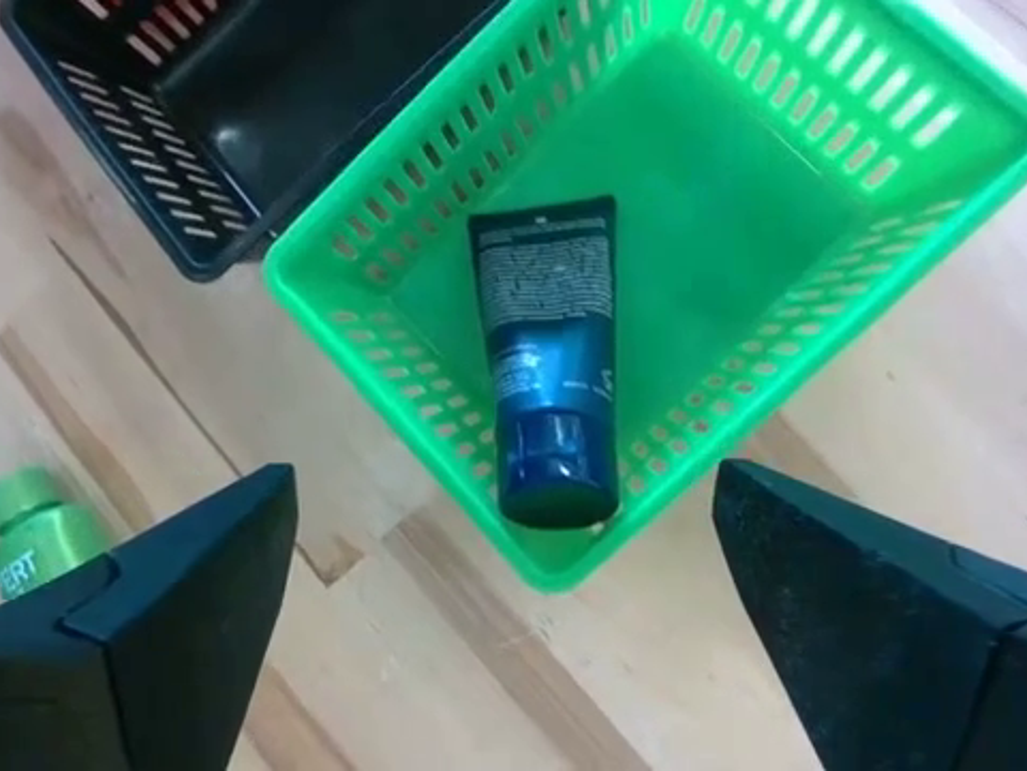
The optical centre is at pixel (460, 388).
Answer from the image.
<question>Give the position of the dark blue-black tube in the camera frame (x right, y down, z forward), in m.</question>
<answer>(0.024, -0.040, 0.201)</answer>
